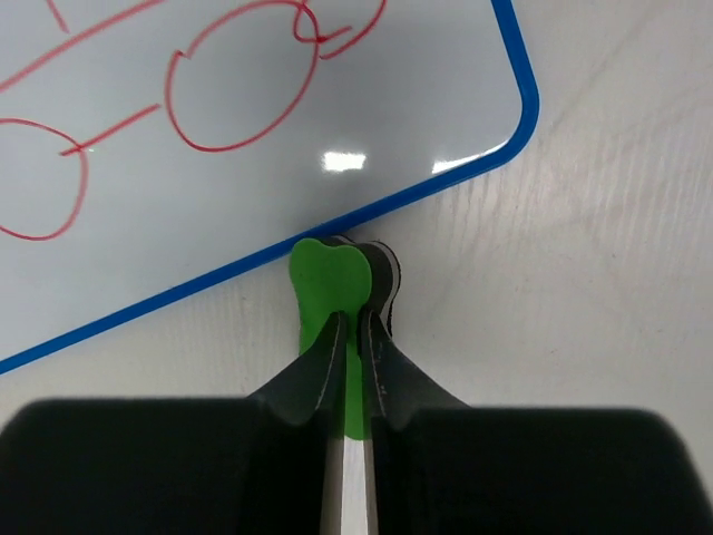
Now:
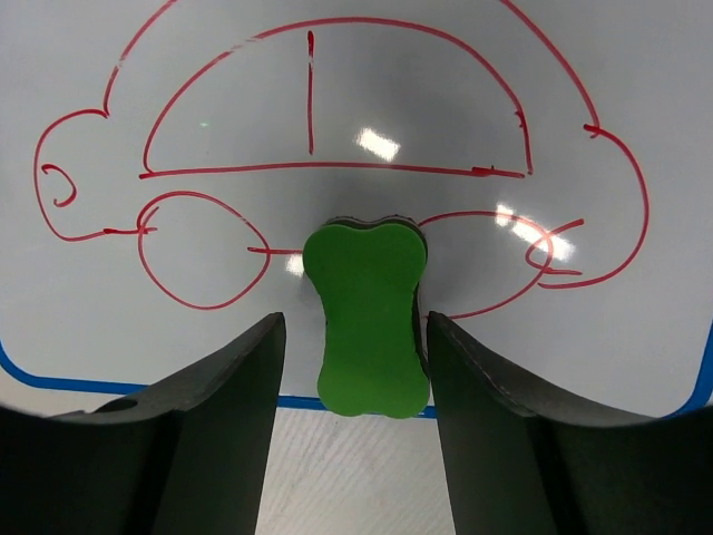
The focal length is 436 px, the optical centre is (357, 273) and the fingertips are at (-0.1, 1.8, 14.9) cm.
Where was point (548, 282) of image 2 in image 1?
[328, 51]
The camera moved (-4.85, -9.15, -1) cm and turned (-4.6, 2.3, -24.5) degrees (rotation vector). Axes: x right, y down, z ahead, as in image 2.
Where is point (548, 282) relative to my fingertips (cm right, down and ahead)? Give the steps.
Match in image 1: (328, 51)
Lens distortion: small
With the camera's turn undone = (328, 51) rotated by (4.6, -2.3, 24.5) degrees = (416, 11)
Disparity in y = 11 - 282 = -271 px
Pixels from centre = 11 - 273 = -262 px
Depth = (focal length * move down - pixels from centre * move ahead) / disparity = (436 * (-9.15) - (-262) * (-1)) / (-271) = (-3989.4 - 262) / (-271) = -4251.4 / (-271) = 15.7 cm
Right of the camera = (x - centre x) * depth / focal length = (548 - 357) * 15.7 / 436 = 6.9 cm
Down from the camera = (y - centre y) * depth / focal length = (282 - 273) * 15.7 / 436 = 0.3 cm
From the fingertips = (right, down, depth) - fingertips = (6.9, 0.3, 15.7) - (-0.1, 1.8, 14.9) = (7.0, -1.5, 0.8) cm
Between the fingers? no
